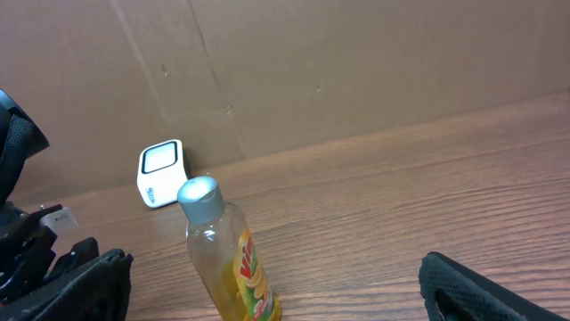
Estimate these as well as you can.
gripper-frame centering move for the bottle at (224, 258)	left by 0.045 m / down by 0.089 m
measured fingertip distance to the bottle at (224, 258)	0.139 m
